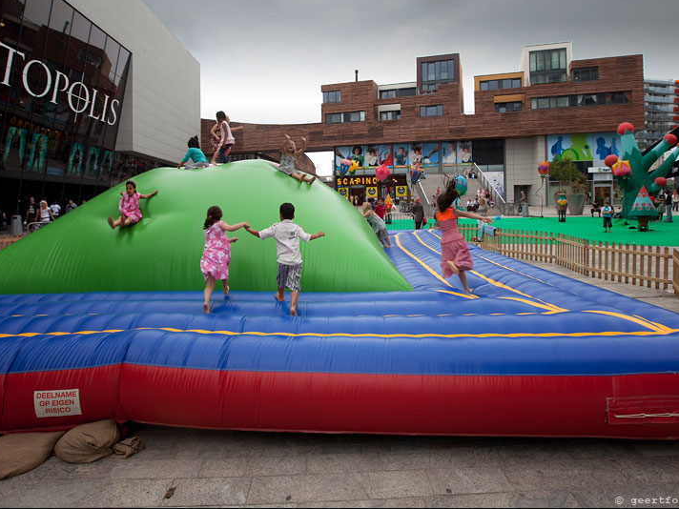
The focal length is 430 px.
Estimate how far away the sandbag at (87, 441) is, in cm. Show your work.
Edge pixels: (54, 449), (120, 436)
Real span: about 41.0 cm
Apparent span = sqrt((120 - 54)^2 + (449 - 436)^2) = 67 px
Distance from the camera = focal length * real span / apparent span = 430 * 41.0 / 67 = 263.1 cm
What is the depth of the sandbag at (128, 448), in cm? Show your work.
Edge pixels: (114, 454), (141, 440)
Real span: about 19.2 cm
Apparent span = sqrt((141 - 114)^2 + (454 - 440)^2) = 30 px
Distance from the camera = focal length * real span / apparent span = 430 * 19.2 / 30 = 275.2 cm
